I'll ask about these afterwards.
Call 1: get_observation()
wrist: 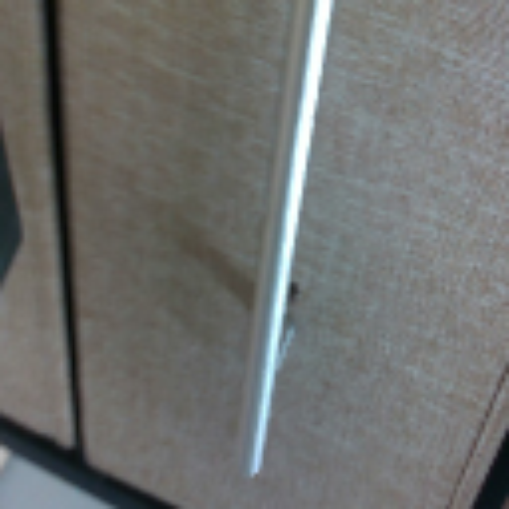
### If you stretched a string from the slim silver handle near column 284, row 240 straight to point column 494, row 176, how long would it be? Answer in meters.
0.072 m

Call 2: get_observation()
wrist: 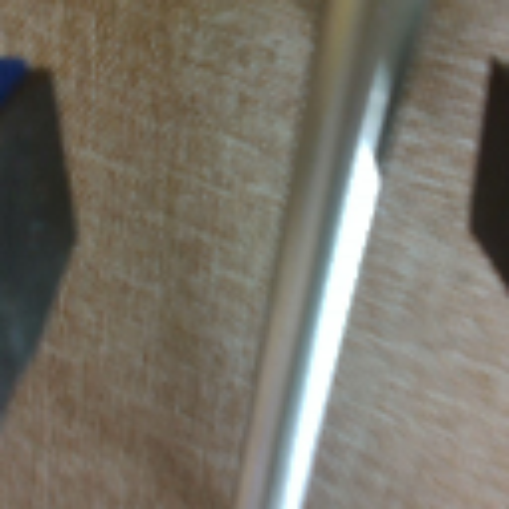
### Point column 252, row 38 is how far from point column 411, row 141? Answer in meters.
0.096 m

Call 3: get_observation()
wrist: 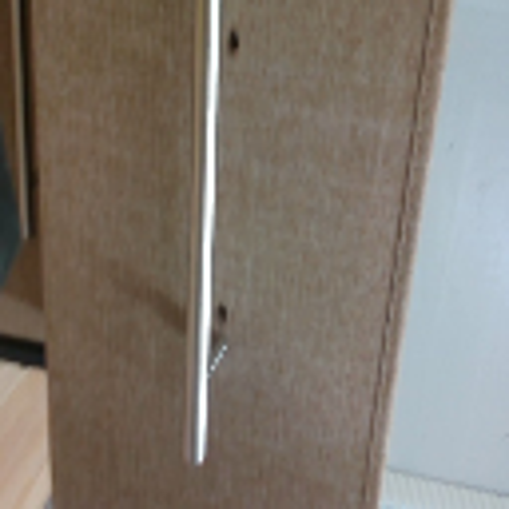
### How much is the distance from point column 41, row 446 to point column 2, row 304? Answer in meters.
0.364 m

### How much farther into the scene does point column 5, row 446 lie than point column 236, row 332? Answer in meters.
0.466 m

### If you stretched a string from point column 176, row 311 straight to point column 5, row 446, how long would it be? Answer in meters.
0.583 m

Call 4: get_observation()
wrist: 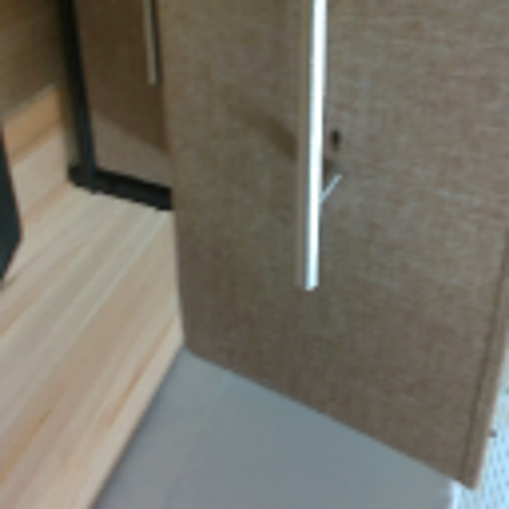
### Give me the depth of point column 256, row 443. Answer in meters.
0.741 m

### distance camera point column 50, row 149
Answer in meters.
0.527 m

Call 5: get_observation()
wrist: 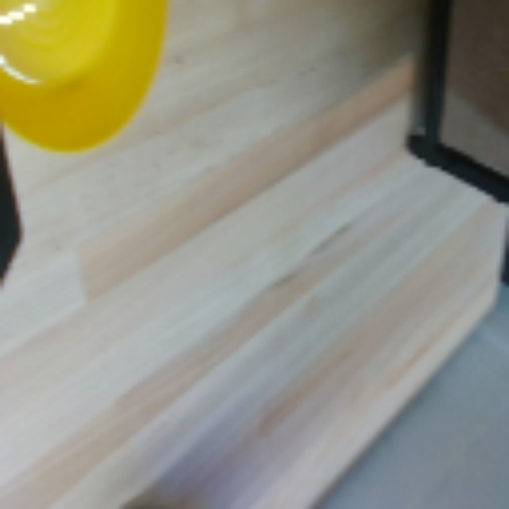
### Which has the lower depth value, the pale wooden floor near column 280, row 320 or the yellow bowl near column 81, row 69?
The yellow bowl

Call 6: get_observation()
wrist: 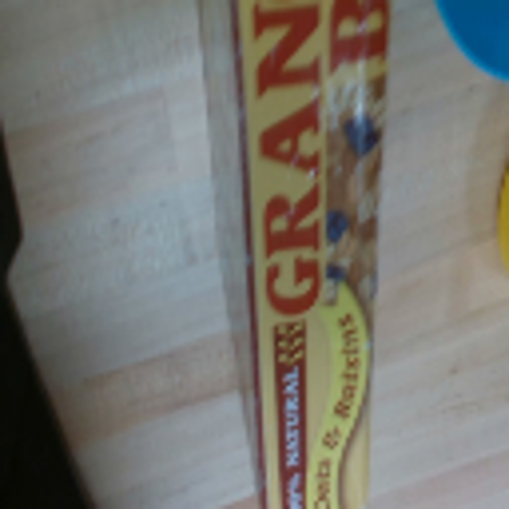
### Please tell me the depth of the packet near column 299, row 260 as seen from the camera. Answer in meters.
0.130 m

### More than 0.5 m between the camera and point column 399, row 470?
No

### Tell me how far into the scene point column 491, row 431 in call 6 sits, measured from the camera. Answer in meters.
0.365 m

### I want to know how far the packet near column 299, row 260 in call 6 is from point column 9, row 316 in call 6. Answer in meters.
0.197 m

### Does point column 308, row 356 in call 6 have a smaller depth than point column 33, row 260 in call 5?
Yes

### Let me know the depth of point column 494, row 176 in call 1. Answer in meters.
0.164 m

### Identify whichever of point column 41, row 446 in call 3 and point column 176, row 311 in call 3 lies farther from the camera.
Point column 41, row 446 in call 3

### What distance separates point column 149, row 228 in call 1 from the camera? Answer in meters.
0.214 m

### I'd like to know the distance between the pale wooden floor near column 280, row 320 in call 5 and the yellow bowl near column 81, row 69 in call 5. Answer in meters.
0.278 m

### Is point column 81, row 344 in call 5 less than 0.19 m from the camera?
No

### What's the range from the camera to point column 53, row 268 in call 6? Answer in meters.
0.258 m

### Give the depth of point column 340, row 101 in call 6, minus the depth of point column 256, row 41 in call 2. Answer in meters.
-0.147 m

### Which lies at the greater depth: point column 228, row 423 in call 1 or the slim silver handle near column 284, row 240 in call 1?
Point column 228, row 423 in call 1

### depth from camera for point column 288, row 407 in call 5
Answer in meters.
0.561 m

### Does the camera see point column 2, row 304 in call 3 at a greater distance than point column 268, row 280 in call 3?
Yes

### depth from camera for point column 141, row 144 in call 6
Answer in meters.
0.240 m

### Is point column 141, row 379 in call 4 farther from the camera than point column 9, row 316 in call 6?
Yes

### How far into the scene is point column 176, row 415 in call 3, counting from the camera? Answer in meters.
0.230 m

